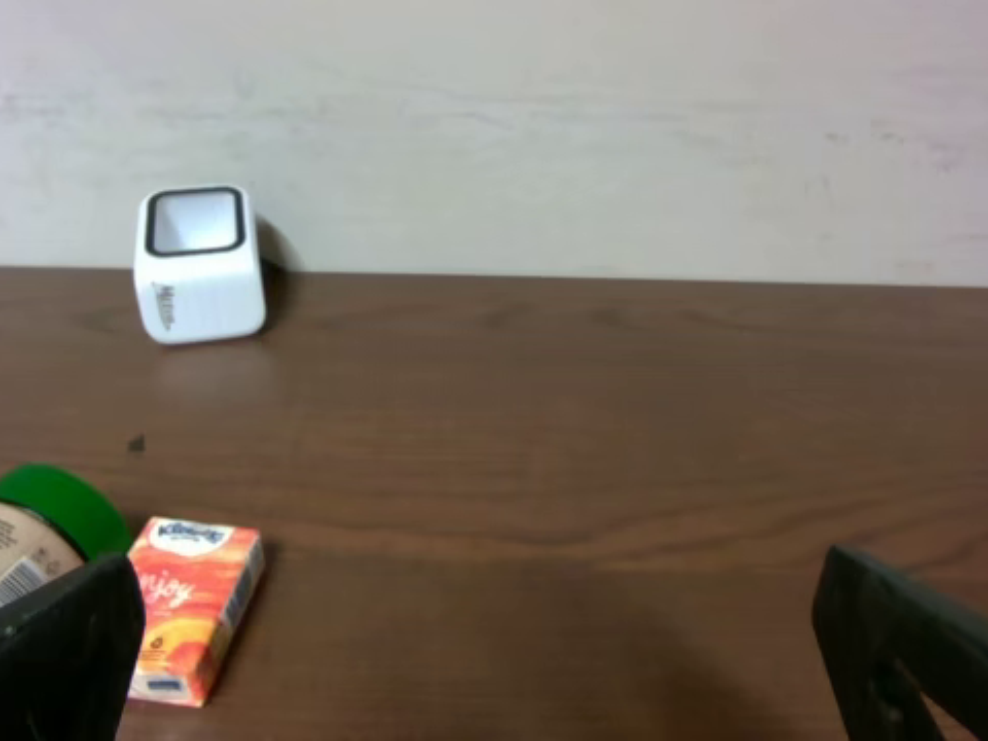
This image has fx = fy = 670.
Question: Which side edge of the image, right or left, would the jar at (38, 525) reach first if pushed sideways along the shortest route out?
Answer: Left.

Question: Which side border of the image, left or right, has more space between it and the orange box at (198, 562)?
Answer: Right.

